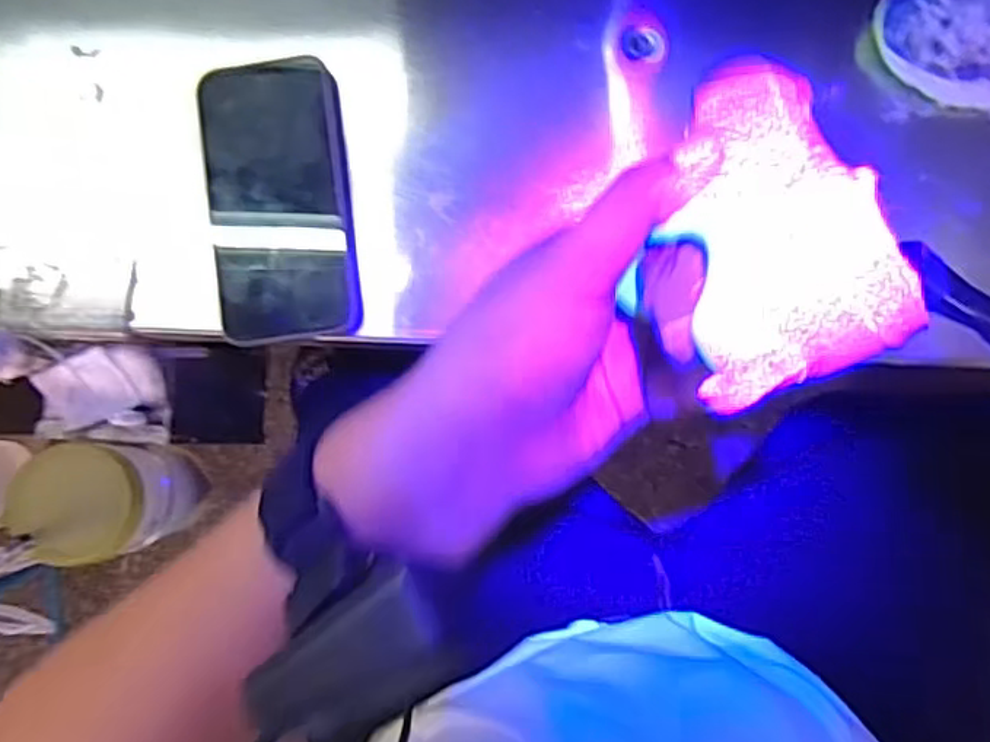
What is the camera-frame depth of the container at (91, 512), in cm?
54.6
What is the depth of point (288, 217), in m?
0.467
